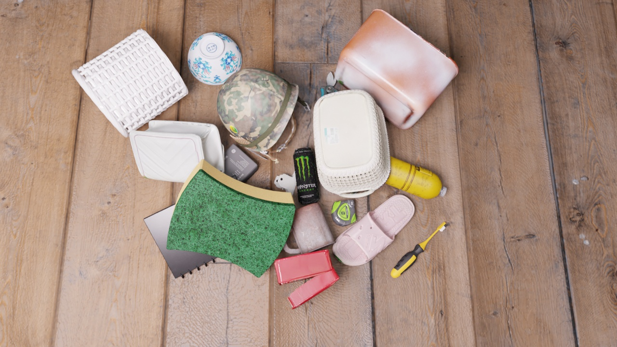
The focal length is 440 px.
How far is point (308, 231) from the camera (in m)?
1.004
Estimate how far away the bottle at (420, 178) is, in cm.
110.8
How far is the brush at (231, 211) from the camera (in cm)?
98.3
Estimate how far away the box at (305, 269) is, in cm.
100.1
